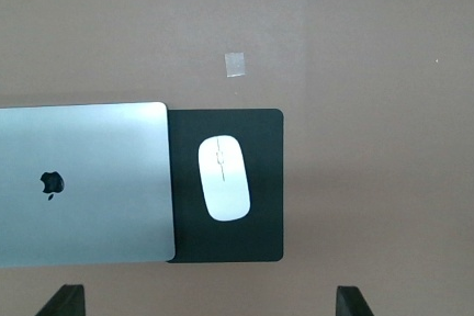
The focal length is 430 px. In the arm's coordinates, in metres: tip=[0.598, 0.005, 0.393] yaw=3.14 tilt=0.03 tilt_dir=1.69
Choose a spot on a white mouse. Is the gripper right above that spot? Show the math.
White mouse: at (221, 162)
Spot straight below the gripper: (229, 148)
Offset right in the picture: about -0.011 m
Offset up in the picture: about -0.017 m
Picture right, in the arm's axes = (cos(yaw), sin(yaw)) = (cos(3.14), sin(3.14)) = (-1.000, 0.002)
Picture up, in the arm's axes = (-sin(yaw), cos(yaw)) = (-0.002, -1.000)
Move = offset right * picture right + offset up * picture up = -0.011 * (-1.000, 0.002) + (-0.017) * (-0.002, -1.000) = (0.011, 0.017) m
Goal = tip + move = (0.598, 0.005) + (0.011, 0.017) = (0.609, 0.022) m
Distance to move = sqrt(0.011^2 + 0.017^2) = 0.02025 m
Lined up (within 0.02 m)? 0.02025 >= 0.02, so no
